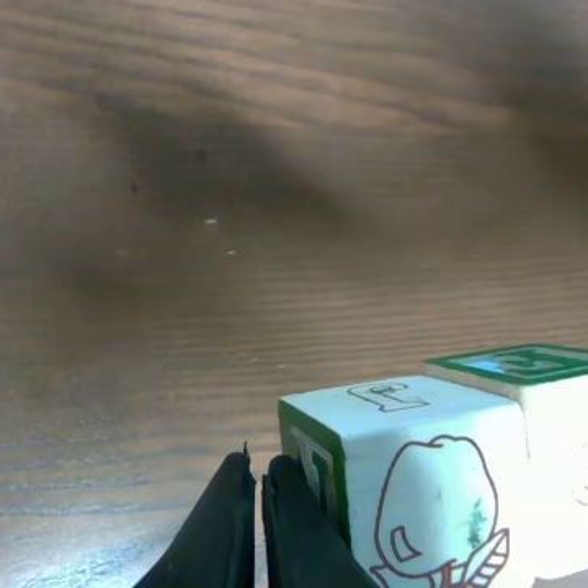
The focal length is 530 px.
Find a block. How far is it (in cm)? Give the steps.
Pixel: (409, 446)
Opposite edges: (309, 481), (526, 481)
Size in the image = 526 − 309 = 217 px
Actual size ≈ 3.3 cm
Depth = focal length × actual size ÷ size in the image = 530 × 3.3 ÷ 217 = 8.1 cm
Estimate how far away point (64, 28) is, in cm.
24.8
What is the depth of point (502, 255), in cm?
29.7
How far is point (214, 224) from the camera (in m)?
0.250
